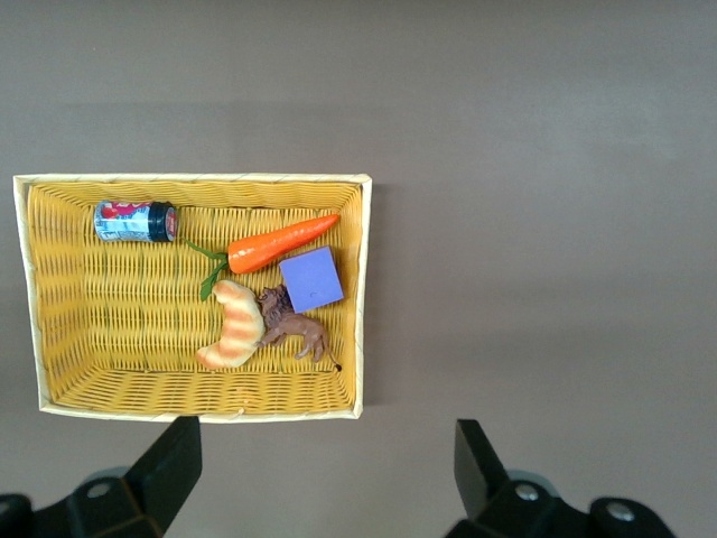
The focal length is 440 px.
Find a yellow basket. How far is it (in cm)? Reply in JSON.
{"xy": [120, 319], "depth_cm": 55.8}
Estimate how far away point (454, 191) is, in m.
0.552
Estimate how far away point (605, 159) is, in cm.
55.3
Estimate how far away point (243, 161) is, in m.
0.537
